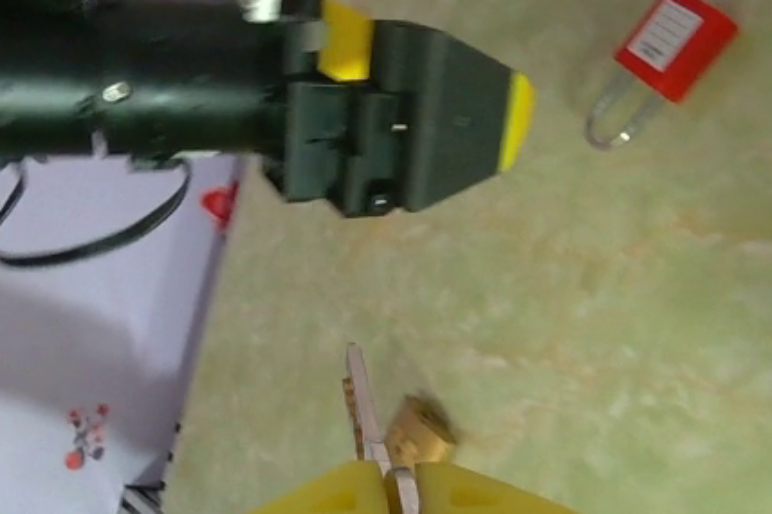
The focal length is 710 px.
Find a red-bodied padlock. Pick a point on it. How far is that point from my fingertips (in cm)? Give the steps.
Where the fingertips would meet: at (402, 498), depth ~ 9.3 cm
Red-bodied padlock: at (682, 33), depth ~ 33.4 cm
Ahead = object depth - fingertip depth = 33.4 - 9.3 = 24.1 cm
Right of the fingertips ~ 13.8 cm
Down from the fingertips ~ -12.7 cm
Straight-line distance = sqrt(ahead**2 + right**2 + down**2) = sqrt(24.1**2 + 13.8**2 + (-12.7)**2) = 30.5 cm
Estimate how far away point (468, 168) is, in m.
0.238
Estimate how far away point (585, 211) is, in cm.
37.5
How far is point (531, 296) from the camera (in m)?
0.387
